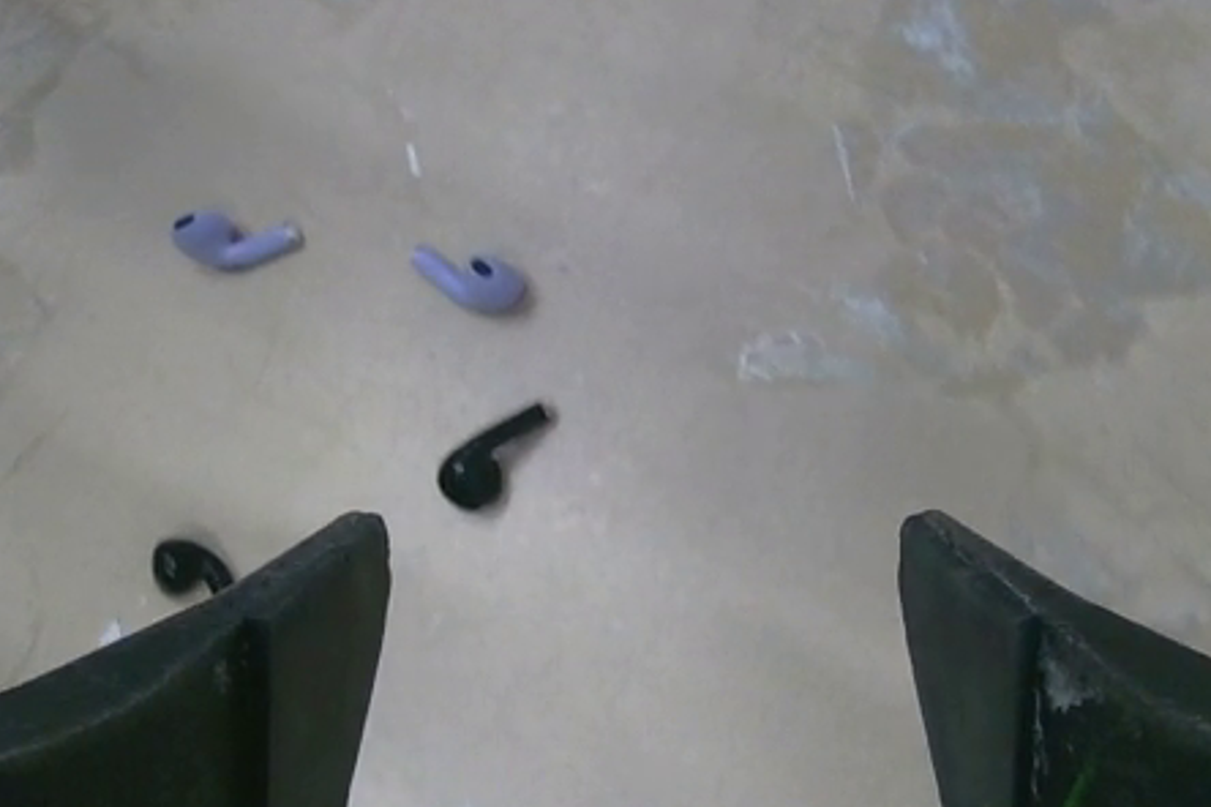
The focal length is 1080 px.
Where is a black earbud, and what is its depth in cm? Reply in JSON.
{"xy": [473, 475], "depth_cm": 26.1}
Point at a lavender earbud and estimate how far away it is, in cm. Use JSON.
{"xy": [205, 235], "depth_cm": 28.5}
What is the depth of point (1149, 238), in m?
0.247
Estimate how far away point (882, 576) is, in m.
0.248
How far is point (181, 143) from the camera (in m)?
0.303
